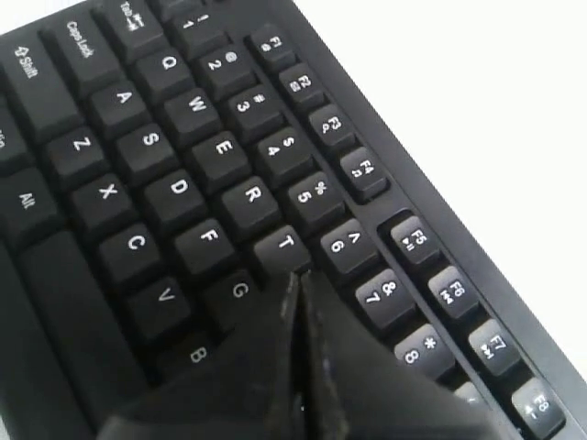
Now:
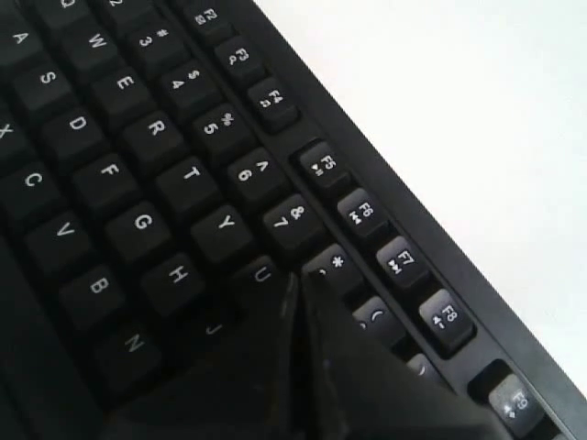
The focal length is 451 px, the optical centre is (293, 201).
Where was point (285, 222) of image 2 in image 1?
[377, 296]
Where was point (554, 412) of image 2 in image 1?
out of view
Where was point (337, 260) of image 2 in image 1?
[428, 339]
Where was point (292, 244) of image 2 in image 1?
[384, 319]
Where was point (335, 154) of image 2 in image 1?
[425, 228]
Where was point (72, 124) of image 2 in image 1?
[175, 185]
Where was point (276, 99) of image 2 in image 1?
[367, 169]
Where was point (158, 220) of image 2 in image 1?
[254, 287]
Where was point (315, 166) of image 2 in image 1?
[405, 240]
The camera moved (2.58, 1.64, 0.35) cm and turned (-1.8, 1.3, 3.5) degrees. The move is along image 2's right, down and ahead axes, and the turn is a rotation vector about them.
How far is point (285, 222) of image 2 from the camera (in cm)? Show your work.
Same point in image 1: (377, 296)
Lens distortion: small
With the camera's turn undone = (377, 296) rotated by (1.8, -1.3, -3.5) degrees = (371, 276)
Parallax in x = 371 - 285 = 86 px
Pixels from centre = 371 - 293 = 78 px
Depth = (focal length · move right - pixels from centre · move ahead) / parallax = (451 · 2.58 - 78 · 0.35) / 86 = (1163.58 - 27.3) / 86 = 1136.28 / 86 = 13.2 cm
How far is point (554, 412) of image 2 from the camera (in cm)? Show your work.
Same point in image 1: out of view, so can't triangulate
Depth by eye ≈ 12.6 cm
